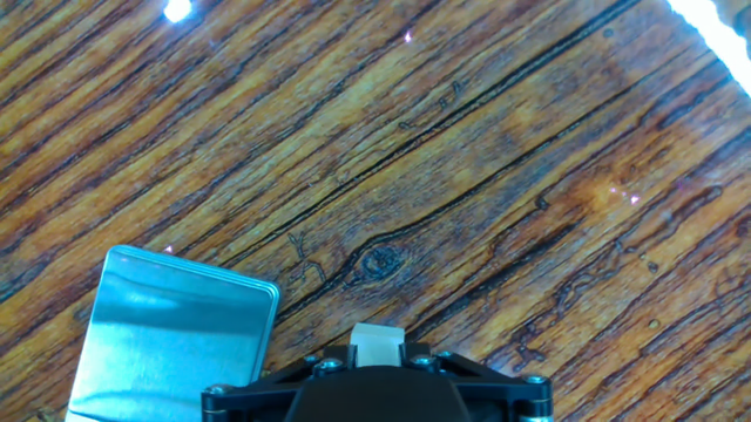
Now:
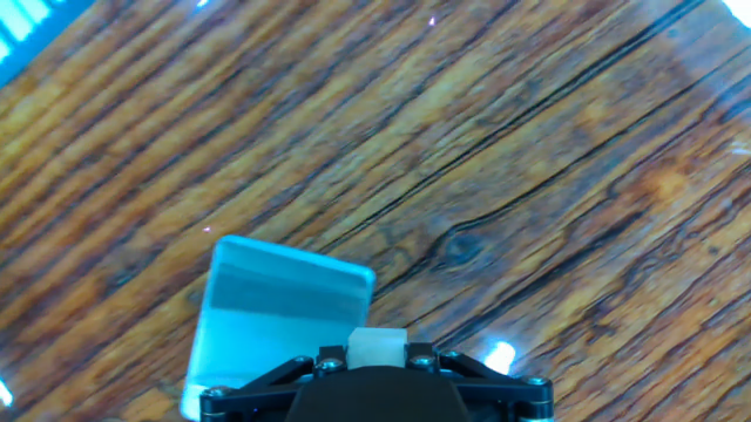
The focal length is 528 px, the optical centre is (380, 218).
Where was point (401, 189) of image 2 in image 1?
[316, 196]
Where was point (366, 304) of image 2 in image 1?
[271, 322]
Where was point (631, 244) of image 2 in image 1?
[564, 259]
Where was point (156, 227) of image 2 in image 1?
[44, 236]
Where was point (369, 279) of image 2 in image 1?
[274, 294]
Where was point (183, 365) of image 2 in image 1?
[66, 391]
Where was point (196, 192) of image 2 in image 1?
[89, 197]
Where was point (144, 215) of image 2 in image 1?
[32, 222]
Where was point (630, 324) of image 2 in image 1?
[562, 348]
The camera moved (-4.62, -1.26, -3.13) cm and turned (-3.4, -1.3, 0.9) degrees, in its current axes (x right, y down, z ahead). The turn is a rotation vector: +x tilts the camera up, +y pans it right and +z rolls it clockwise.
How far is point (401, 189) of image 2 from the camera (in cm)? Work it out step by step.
Same point in image 1: (316, 196)
Lens distortion: small
Corrected for the turn = (316, 196) rotated by (3.4, 1.3, -0.9) degrees = (327, 166)
Parallax in x = 327 - 401 = -74 px
Pixels from centre = 327 - 380 = -53 px
Depth = (focal length × move right - pixels from centre × move ahead) / parallax = (528 × (-4.62) - (-53) × (-3.13)) / (-74) = (-2439.36 - 165.89) / (-74) = -2605.25 / (-74) = 35.2 cm
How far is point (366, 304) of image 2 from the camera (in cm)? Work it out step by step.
Same point in image 1: (271, 322)
Lens distortion: small
Corrected for the turn = (271, 322) rotated by (3.4, 1.3, -0.9) degrees = (286, 291)
Parallax in x = 286 - 366 = -80 px
Pixels from centre = 286 - 380 = -94 px
Depth = (focal length × move right - pixels from centre × move ahead) / parallax = (528 × (-4.62) - (-94) × (-3.13)) / (-80) = (-2439.36 - 294.22) / (-80) = -2733.58 / (-80) = 34.2 cm
